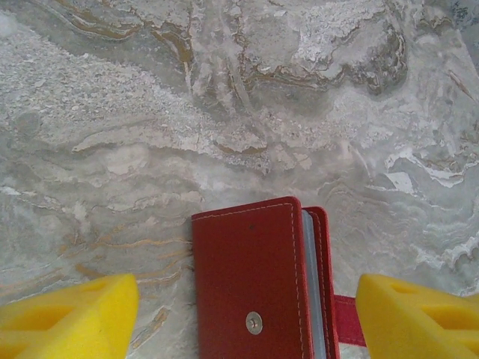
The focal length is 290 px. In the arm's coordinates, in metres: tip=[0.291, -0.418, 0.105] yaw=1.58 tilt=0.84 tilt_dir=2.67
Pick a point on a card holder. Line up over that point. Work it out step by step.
Card holder: pixel (251, 277)
Spot straight below the gripper: (178, 277)
Gap right in the image ~ 0.020 m
Gap up in the image ~ 0.003 m
Image right, in the arm's axes = (cos(yaw), sin(yaw)) = (cos(1.58), sin(1.58)) = (-0.009, 1.000)
Image up, in the arm's axes = (-sin(yaw), cos(yaw)) = (-1.000, -0.009)
Move = gap right * image right + gap up * image up = 0.020 * (-0.009, 1.000) + 0.003 * (-1.000, -0.009) = (-0.003, 0.020) m
Goal = tip + move = (0.291, -0.418) + (-0.003, 0.020) = (0.288, -0.398) m
Length of the move = sqrt((-0.003)**2 + 0.020**2) = 0.02022 m
Lined up before moving (within 0.02 m)? 0.02022 >= 0.02, so no
